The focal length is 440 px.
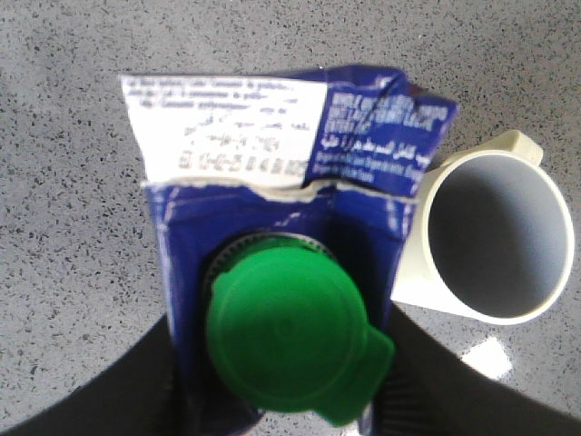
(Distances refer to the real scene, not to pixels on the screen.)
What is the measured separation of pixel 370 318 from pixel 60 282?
0.751 feet

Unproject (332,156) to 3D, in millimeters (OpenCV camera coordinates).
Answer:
(8, -8, 87)

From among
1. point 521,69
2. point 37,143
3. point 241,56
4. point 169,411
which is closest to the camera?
point 169,411

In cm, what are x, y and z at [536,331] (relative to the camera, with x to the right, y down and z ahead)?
(17.9, 9.8, 32.7)

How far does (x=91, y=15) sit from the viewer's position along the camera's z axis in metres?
0.29

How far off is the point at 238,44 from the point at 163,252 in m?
0.26

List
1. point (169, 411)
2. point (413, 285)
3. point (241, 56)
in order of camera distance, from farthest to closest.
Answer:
point (241, 56) → point (413, 285) → point (169, 411)

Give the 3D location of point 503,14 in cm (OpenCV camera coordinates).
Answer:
(17.2, -14.8, 36.4)

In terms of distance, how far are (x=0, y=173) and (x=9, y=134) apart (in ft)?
0.08

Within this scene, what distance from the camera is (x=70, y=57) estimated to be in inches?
11.09

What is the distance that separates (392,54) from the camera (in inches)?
13.40

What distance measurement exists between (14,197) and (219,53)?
156 mm

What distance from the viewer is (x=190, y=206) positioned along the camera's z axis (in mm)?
80

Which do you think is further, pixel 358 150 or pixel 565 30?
pixel 565 30

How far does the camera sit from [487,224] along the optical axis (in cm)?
26.7

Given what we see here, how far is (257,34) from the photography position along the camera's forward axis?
1.041 ft

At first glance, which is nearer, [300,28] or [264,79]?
[264,79]

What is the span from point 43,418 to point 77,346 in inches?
8.72

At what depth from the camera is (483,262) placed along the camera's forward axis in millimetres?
268

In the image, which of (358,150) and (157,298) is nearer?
(358,150)

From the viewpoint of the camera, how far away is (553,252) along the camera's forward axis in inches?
9.06

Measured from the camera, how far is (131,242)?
27.6 cm

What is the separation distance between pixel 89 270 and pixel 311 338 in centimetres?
22.6
